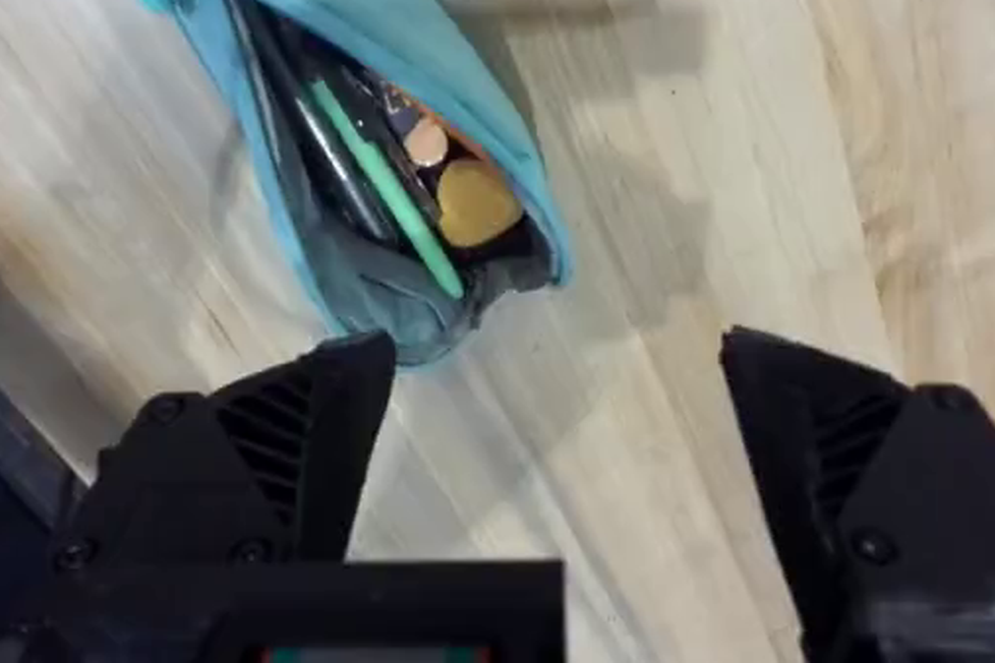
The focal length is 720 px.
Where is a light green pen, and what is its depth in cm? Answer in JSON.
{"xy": [368, 154], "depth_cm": 30.2}
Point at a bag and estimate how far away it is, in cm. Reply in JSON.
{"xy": [358, 0], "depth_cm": 24.9}
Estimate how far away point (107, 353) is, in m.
0.37
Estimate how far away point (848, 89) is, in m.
0.37
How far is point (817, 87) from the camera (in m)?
0.36
